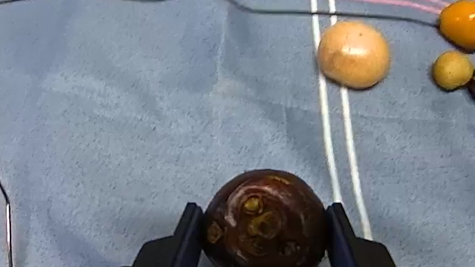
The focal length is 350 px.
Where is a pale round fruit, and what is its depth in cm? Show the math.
Location: (353, 52)
Edges: (319, 43), (389, 66)
Size in the image = √((389 − 319)² + (66 − 43)²) = 74 px
True size ≈ 4.5 cm
Depth = focal length × true size ÷ size in the image = 350 × 4.5 ÷ 74 = 21.3 cm
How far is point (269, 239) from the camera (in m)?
0.10
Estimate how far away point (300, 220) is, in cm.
10.7
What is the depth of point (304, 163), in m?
0.19
